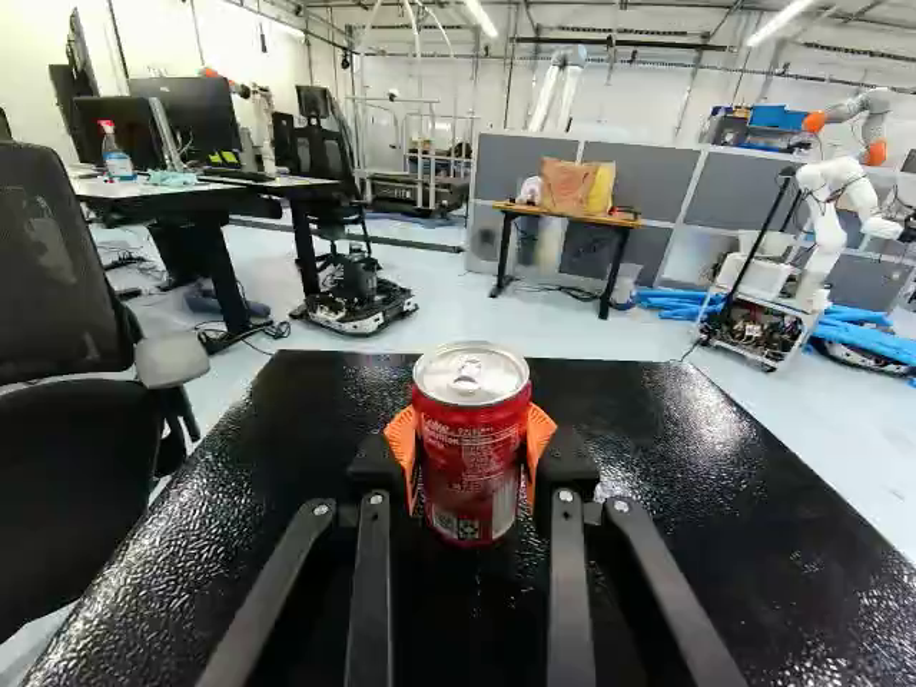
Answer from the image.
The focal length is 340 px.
Which of the can at [473, 385] or the brown bag at [567, 182] would be the wrong answer to 'which is bigger in real life?'
Options: the can | the brown bag
=> the can
If told to leave out the narrower object, which of the brown bag at [567, 182] or the can at [473, 385] would you keep?
Options: the can | the brown bag
=> the brown bag
